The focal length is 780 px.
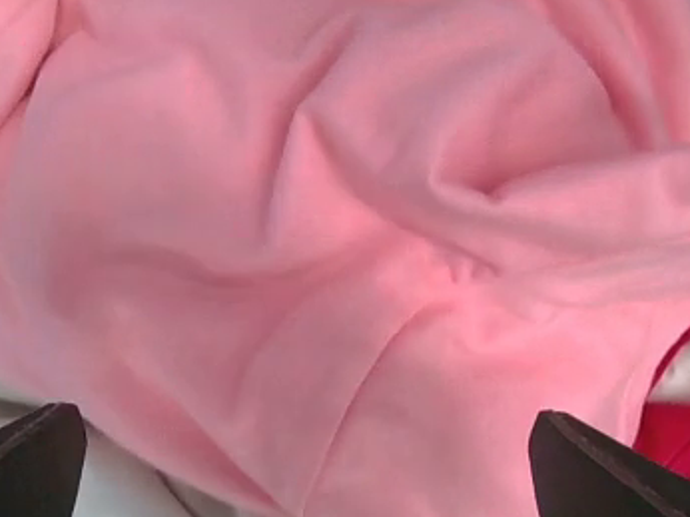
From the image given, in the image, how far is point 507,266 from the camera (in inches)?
6.89

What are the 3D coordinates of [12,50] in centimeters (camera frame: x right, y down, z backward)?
(-8.1, -5.0, -19.1)

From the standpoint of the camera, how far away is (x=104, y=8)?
191 millimetres

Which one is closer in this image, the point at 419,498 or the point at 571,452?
the point at 571,452

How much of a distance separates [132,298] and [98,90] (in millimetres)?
50

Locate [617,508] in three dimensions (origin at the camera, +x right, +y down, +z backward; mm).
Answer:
(38, 35, -106)

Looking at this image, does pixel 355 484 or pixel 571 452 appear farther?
pixel 355 484

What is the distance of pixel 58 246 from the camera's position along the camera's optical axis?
0.618 ft

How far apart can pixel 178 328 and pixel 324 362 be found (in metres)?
0.035

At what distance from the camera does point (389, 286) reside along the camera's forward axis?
7.19 inches

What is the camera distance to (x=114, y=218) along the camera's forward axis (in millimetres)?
185

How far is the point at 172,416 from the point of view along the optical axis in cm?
18.1

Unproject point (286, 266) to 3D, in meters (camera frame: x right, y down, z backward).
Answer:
(-0.014, 0.002, -0.178)

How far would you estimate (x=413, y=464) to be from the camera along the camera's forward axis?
178 mm

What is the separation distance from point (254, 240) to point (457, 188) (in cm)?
4.7

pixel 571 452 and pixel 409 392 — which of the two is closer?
pixel 571 452

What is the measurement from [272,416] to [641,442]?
141 mm

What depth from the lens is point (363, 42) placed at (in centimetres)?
18.3

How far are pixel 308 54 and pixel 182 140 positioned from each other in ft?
0.113

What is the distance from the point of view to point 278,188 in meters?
0.176
